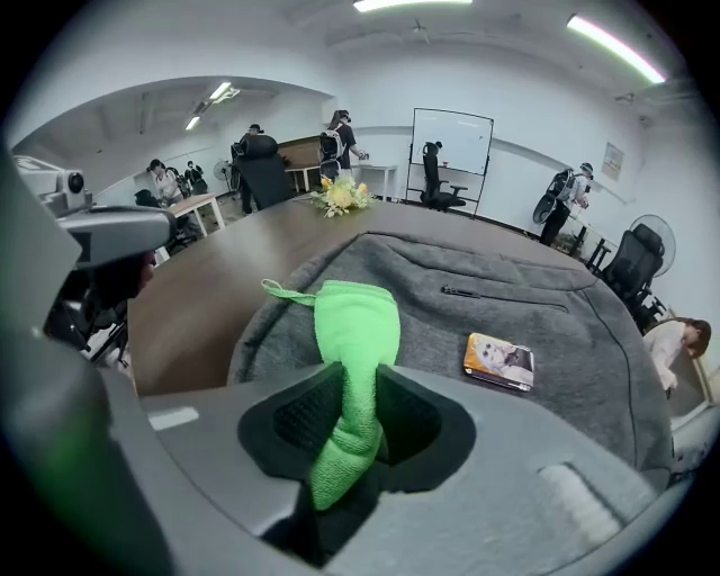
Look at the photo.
The cloth at (358, 320) to the small orange picture card at (497, 361), how far?
Answer: 13.1 cm
Is the surface at (432, 133) nearer the camera than the surface at (434, 361), or is it the reverse?
Answer: the surface at (434, 361)
For the surface at (278, 259) and the cloth at (358, 320), whose distance to the camera is larger?
Answer: the surface at (278, 259)
quick check: the surface at (331, 244) or the small orange picture card at (497, 361) closer to cam?
Answer: the small orange picture card at (497, 361)
What distance is the surface at (367, 425) from the camera at?
Answer: 8.6 cm
